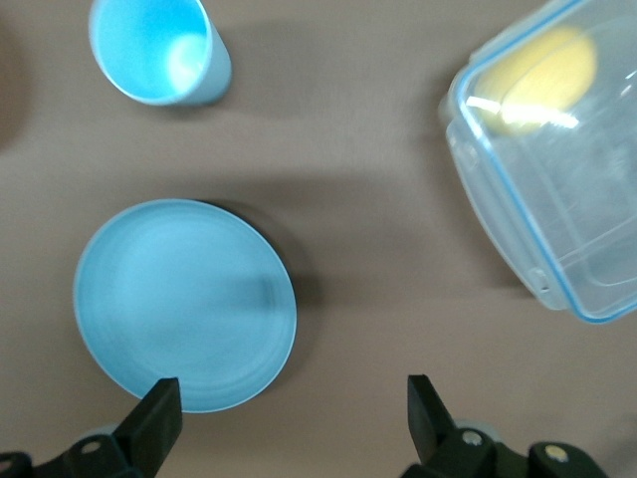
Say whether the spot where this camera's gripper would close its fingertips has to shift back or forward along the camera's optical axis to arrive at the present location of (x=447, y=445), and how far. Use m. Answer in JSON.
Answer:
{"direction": "back", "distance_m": 0.062}

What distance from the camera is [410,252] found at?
0.339 meters

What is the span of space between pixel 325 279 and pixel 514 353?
187 mm

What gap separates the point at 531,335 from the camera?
1.143 feet

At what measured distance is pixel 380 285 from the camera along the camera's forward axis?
0.346 metres

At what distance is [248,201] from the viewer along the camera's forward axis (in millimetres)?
338

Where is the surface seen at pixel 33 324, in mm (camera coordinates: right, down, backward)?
(-282, 82, -374)

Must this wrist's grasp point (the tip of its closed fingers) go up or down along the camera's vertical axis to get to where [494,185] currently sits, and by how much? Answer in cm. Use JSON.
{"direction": "up", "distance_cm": 9.5}

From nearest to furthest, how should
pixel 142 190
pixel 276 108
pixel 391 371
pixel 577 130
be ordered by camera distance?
1. pixel 577 130
2. pixel 276 108
3. pixel 142 190
4. pixel 391 371

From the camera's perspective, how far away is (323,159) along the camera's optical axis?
326 mm

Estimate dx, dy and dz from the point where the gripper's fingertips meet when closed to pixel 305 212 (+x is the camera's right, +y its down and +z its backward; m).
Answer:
(-0.003, -0.084, -0.173)

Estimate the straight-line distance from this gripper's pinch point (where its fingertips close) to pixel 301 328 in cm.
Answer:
19.7

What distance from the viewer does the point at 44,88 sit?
0.327m

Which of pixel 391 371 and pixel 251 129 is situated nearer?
pixel 251 129

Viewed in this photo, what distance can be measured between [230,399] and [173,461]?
110mm

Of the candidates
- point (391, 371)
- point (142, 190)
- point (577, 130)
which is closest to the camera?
point (577, 130)

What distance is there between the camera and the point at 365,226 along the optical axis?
336mm

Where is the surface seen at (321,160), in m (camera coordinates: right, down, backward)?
(0.001, -0.068, -0.327)

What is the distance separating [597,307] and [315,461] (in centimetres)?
29.3

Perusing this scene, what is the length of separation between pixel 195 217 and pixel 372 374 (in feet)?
0.717

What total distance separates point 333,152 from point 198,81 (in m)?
0.123

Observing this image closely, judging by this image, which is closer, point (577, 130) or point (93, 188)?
point (577, 130)

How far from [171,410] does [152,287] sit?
0.239 metres

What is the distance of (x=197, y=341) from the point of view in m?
0.364

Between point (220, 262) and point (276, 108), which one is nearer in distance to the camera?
point (276, 108)

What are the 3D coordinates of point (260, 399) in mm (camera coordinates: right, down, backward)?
(-60, 157, -377)

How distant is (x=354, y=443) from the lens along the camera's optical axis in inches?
15.00
